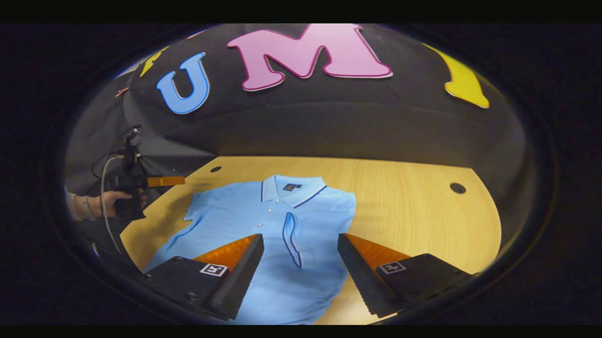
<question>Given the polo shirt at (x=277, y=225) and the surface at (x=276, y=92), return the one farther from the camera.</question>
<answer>The surface at (x=276, y=92), I'd say.</answer>
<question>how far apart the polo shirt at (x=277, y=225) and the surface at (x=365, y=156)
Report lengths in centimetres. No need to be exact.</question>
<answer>About 38 centimetres, straight-line.</answer>
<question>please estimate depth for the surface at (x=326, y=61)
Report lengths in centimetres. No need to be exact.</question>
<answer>30 centimetres, roughly.</answer>
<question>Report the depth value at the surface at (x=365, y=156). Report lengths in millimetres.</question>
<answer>It's roughly 501 millimetres from the lens.</answer>
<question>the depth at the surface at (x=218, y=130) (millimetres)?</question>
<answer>545 millimetres, roughly.</answer>
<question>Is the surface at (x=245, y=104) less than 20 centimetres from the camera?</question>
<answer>No.</answer>
